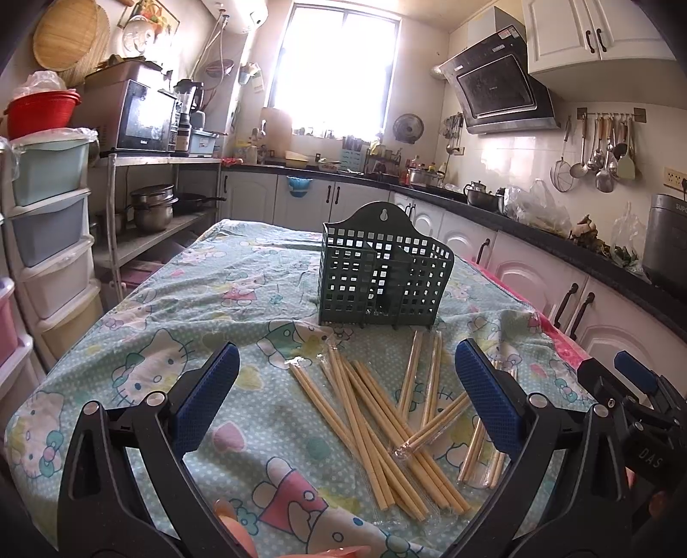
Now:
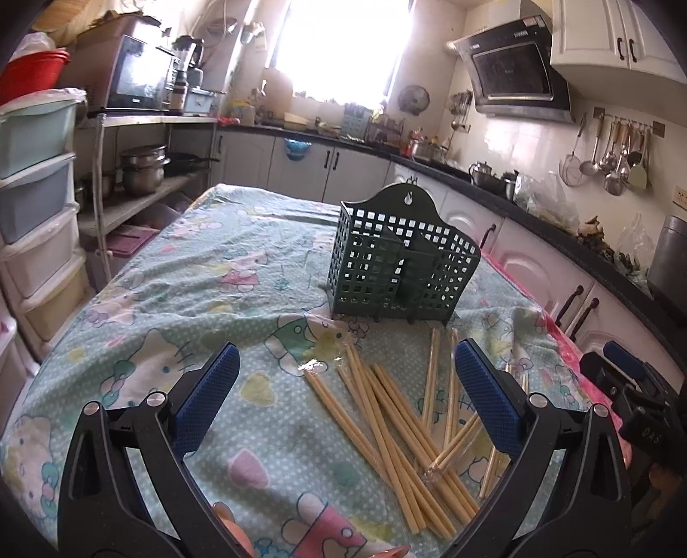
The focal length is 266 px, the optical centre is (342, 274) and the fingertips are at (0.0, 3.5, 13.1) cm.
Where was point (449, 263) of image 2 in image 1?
[427, 269]
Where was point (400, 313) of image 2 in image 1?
[383, 319]
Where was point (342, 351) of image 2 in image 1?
[325, 350]
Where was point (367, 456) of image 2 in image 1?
[340, 436]
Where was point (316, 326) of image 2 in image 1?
[303, 329]
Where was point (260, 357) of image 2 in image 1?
[252, 354]
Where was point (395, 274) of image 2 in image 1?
[379, 286]
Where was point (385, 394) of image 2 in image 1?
[363, 385]
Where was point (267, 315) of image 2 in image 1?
[260, 321]
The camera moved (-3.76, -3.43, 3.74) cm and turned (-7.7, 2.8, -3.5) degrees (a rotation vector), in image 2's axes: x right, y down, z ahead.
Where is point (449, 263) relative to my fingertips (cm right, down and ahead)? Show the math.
Match in image 1: (427, 269)
Lens distortion: too large to triangulate
Estimated depth ≈ 30.5 cm
Right of the camera ≈ 13.0 cm
Down from the camera ≈ -1.3 cm
Offset = (right, down, depth) − fingertips = (13.0, -1.3, 30.5) − (0.0, 3.5, 13.1) = (13.0, -4.8, 17.4) cm
Is that point where the fingertips would close? no
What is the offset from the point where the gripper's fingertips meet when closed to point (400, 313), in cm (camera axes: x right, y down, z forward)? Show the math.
Match in image 1: (383, 319)
Lens distortion: small
Corrected for the turn = (383, 319) rotated by (7.7, -2.8, 3.5) degrees = (368, 285)
Shift in x = 368 − 400 = -32 px
Pixels from centre = 368 − 342 = 26 px
Depth = (focal length × move right − pixels from centre × move ahead) ÷ shift = (266 × (-3.76) − 26 × 3.74) ÷ (-32) = (-1000.16 − 97.24) ÷ (-32) = -1097.4 ÷ (-32) = 34.3 cm
Right of the camera ≈ 7.6 cm
Down from the camera ≈ 5.2 cm
Offset = (right, down, depth) − fingertips = (7.6, 5.2, 34.3) − (0.0, 3.5, 13.1) = (7.6, 1.7, 21.2) cm
Is that point where the fingertips would close? no
